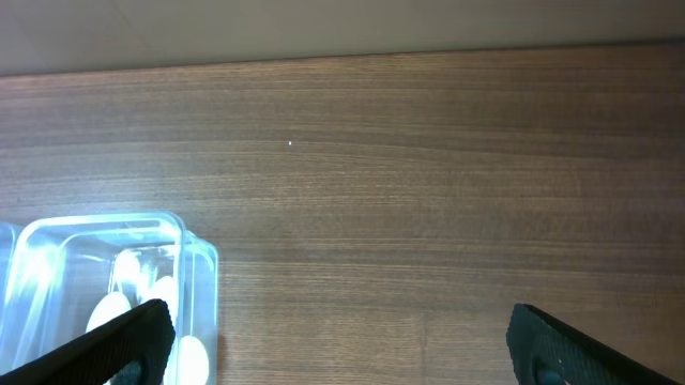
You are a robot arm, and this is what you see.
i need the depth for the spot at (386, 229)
approximately 35.0 centimetres
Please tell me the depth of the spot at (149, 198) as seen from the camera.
approximately 36.9 centimetres
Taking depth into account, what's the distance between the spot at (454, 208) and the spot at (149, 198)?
approximately 32.1 centimetres
